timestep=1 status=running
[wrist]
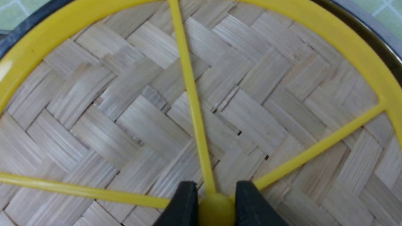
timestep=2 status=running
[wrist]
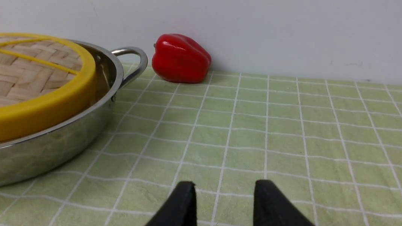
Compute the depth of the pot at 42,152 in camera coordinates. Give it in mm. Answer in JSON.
{"result_mm": 334}

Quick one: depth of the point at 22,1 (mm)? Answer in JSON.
{"result_mm": 582}

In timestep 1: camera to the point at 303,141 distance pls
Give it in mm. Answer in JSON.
{"result_mm": 133}

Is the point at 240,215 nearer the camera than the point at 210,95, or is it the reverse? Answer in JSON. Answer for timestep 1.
{"result": "point at 240,215"}

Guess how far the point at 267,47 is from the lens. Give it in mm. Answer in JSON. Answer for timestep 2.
{"result_mm": 544}

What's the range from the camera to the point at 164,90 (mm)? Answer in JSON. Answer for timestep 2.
{"result_mm": 533}

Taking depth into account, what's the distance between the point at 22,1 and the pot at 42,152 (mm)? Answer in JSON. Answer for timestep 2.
{"result_mm": 363}

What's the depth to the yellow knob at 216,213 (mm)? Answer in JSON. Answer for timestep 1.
{"result_mm": 109}

